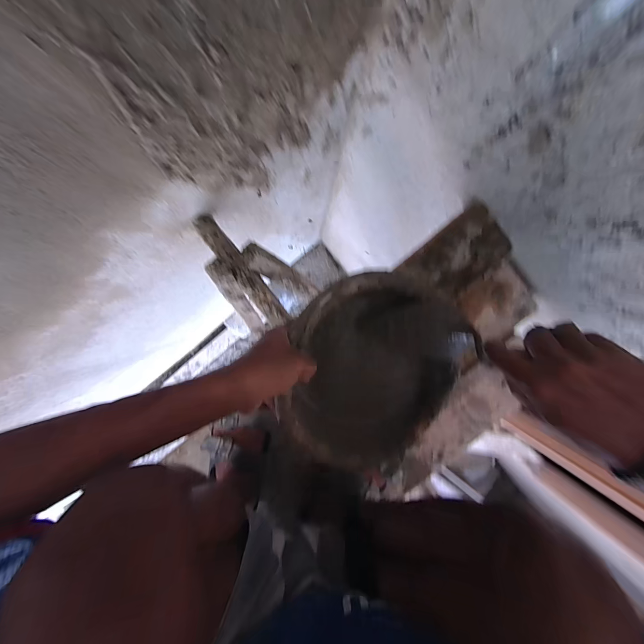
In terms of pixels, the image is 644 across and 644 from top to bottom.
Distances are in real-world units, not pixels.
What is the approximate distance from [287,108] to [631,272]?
551mm

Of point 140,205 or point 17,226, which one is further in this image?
point 140,205

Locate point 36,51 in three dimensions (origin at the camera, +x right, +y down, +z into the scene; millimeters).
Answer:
(-192, -183, 210)

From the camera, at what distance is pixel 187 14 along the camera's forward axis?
0.26 meters

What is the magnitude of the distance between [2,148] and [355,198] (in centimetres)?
95.8

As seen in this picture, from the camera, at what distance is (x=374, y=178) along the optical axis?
0.85m

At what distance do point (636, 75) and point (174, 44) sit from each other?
0.42 meters

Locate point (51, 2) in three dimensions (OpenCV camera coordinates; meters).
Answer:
(-0.167, -0.198, 0.192)

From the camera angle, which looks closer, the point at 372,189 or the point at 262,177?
the point at 262,177

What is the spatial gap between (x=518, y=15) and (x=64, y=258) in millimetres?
612

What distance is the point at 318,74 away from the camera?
18.21 inches

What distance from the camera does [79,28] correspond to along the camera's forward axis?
213 mm

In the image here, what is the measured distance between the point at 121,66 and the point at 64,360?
731 mm

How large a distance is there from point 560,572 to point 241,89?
1.786ft

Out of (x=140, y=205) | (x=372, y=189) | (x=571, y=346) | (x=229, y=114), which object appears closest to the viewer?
(x=571, y=346)

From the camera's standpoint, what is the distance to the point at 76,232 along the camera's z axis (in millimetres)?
390

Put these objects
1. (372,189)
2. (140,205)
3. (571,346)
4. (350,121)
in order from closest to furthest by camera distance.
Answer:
(571,346) < (140,205) < (350,121) < (372,189)

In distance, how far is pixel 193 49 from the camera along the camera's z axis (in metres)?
0.29

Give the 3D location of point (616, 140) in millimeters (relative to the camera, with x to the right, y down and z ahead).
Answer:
(318, -196, 329)

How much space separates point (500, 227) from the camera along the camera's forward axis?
0.55 meters

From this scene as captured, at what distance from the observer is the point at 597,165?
1.186ft

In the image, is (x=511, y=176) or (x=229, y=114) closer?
(x=229, y=114)

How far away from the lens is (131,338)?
0.98 meters
